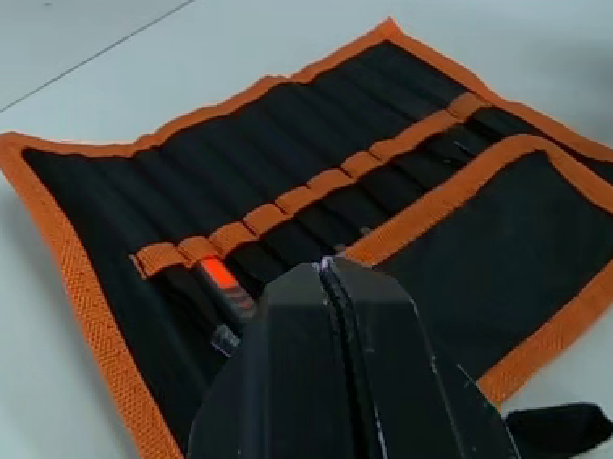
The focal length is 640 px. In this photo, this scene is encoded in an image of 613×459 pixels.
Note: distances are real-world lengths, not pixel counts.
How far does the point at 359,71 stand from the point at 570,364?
0.505ft

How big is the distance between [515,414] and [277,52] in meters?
0.195

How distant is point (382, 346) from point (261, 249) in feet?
0.472

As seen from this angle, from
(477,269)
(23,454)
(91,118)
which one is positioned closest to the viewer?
(23,454)

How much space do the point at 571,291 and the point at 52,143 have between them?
7.40 inches

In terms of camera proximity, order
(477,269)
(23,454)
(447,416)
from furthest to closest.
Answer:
(477,269)
(23,454)
(447,416)

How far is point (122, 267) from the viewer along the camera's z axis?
19.7 centimetres

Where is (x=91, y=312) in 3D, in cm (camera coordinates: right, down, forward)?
(-6.3, 2.4, 18.3)

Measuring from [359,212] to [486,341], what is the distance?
0.061 meters

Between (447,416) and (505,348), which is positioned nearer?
(447,416)

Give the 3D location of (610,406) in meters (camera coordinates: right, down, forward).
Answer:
(0.085, 0.050, 0.183)

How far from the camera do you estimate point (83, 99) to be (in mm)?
277

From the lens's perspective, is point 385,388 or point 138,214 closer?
point 385,388

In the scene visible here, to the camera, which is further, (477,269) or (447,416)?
(477,269)

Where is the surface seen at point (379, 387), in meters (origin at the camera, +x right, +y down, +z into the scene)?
(0.007, 0.016, 0.065)

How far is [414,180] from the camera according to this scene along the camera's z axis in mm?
238

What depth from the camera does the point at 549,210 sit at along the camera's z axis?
23.0 cm

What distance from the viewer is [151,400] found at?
0.169 metres

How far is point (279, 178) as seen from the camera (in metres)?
0.235

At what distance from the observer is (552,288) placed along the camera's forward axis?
0.686ft

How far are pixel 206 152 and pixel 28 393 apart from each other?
10.9 centimetres

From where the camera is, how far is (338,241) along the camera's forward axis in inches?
8.53

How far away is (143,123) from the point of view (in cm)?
26.3
